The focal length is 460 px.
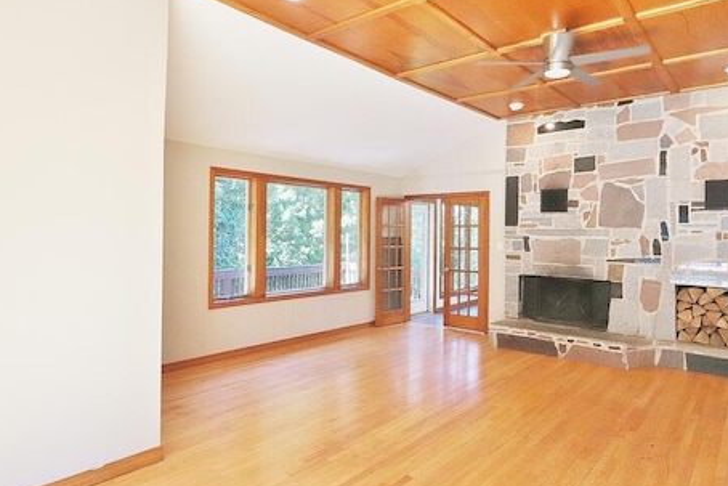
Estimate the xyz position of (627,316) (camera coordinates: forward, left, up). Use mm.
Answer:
(5057, -2997, -830)

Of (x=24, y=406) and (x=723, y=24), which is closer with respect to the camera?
(x=24, y=406)

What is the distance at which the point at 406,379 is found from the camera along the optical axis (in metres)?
4.46

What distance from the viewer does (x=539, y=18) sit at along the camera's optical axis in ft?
10.1

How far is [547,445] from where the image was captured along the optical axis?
303 cm

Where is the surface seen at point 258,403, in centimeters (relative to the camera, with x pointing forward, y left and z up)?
(389, 83, -129)

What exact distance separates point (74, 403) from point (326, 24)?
112 inches

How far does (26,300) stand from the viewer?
245cm

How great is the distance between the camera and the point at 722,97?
14.5 feet

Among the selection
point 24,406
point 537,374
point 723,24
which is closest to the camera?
point 24,406

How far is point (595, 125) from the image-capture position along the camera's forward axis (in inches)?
207

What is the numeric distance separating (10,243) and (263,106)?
2573 millimetres

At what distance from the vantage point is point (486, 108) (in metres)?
5.55

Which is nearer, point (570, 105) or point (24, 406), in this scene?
point (24, 406)

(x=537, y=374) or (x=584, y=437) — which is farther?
(x=537, y=374)

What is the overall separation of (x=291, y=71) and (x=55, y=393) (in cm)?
284

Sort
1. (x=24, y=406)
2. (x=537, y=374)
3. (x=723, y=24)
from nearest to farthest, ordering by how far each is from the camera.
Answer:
(x=24, y=406) → (x=723, y=24) → (x=537, y=374)

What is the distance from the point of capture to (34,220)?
245 centimetres

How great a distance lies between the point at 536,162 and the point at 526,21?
286 centimetres

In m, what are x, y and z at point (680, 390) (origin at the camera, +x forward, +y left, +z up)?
(3.97, -2.83, -1.31)

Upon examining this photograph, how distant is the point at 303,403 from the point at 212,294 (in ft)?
6.23

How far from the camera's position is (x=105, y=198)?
8.77ft

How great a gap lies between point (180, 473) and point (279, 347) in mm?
2985
